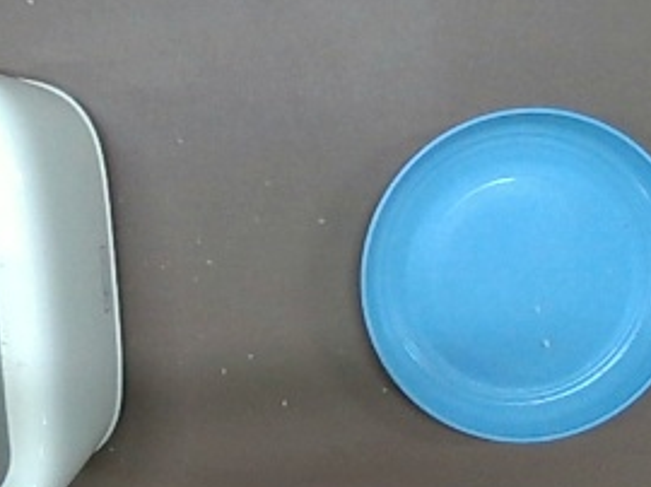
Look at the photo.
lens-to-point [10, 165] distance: 407 millimeters
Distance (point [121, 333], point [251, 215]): 108 millimeters
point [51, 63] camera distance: 556 millimeters
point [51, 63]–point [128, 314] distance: 157 millimeters
